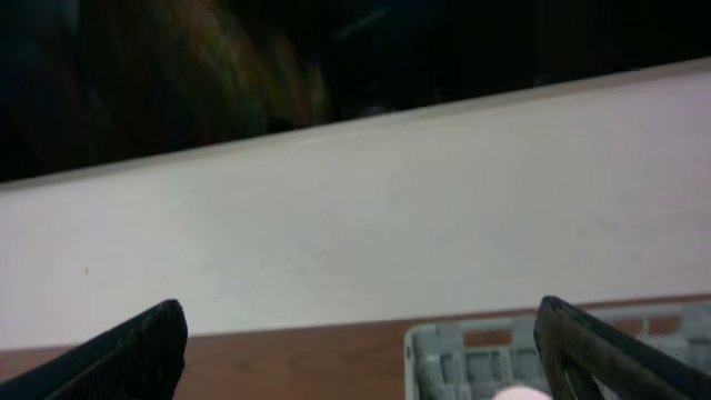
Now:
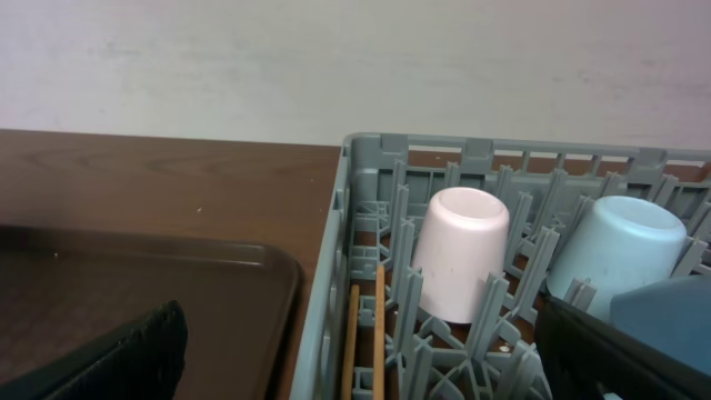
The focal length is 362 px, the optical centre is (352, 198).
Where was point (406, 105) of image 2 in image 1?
[452, 276]
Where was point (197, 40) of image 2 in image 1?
[272, 252]
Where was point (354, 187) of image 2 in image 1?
[422, 376]
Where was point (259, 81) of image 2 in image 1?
[323, 276]
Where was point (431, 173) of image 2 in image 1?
[489, 354]
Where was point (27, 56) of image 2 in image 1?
[147, 283]
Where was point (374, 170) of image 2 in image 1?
[436, 356]
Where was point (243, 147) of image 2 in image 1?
[315, 334]
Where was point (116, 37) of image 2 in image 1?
[211, 259]
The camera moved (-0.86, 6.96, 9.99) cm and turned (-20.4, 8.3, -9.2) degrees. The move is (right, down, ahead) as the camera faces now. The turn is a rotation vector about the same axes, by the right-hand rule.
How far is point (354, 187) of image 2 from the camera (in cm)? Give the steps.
In image 1: (422, 376)
Lens distortion: small
Without the rotation = (422, 376) rotated by (20.4, -8.3, 9.2) degrees = (348, 238)
Shift in y = 238 − 187 = 51 px
Pixels from centre = 238 − 198 = 40 px
Depth = (focal length × move down − pixels from centre × move ahead) / shift = (362 × 6.96 − 40 × 9.99) / 51 = (2519.52 − 399.6) / 51 = 2119.92 / 51 = 41.6 cm
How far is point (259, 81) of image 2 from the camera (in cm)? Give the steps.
In image 1: (323, 276)
Lens distortion: small
Without the rotation = (323, 276) rotated by (20.4, -8.3, 9.2) degrees = (268, 136)
Shift in y = 136 − 81 = 55 px
Pixels from centre = 136 − 198 = -62 px
Depth = (focal length × move down − pixels from centre × move ahead) / shift = (362 × 6.96 − (-62) × 9.99) / 55 = (2519.52 − (-619.38)) / 55 = 3138.9 / 55 = 57.1 cm
